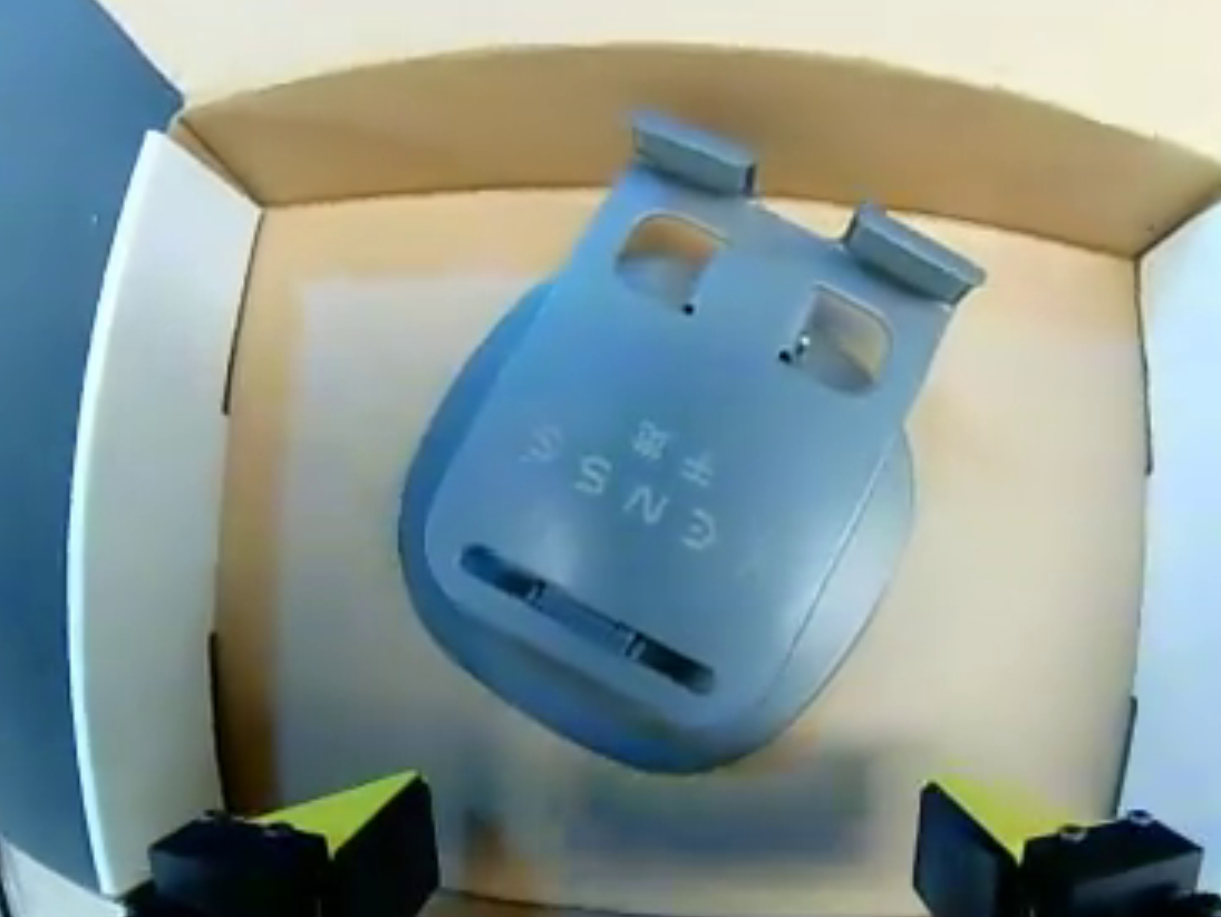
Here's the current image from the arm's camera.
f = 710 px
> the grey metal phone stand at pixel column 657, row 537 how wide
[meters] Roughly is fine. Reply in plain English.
That'd be about 0.08 metres.
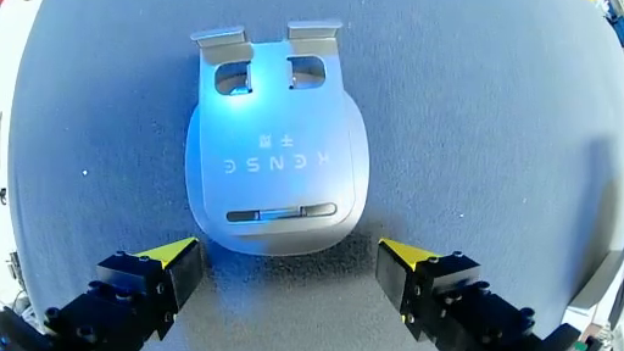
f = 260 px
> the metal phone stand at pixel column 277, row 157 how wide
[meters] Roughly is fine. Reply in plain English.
That'd be about 0.08 metres.
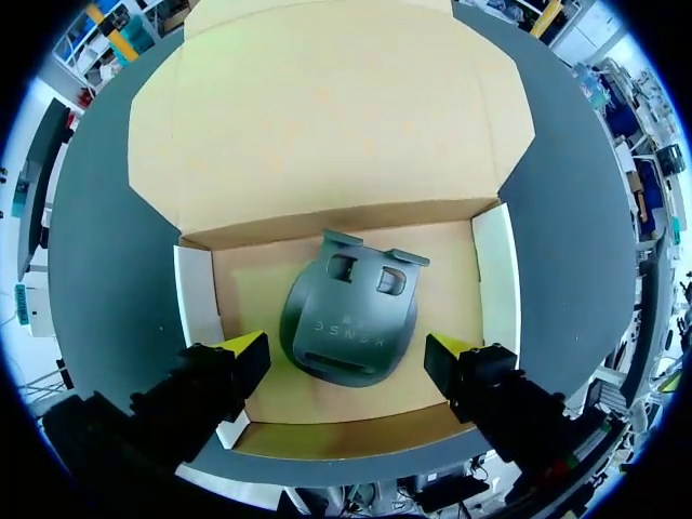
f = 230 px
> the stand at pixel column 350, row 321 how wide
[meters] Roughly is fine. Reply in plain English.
That'd be about 0.08 metres.
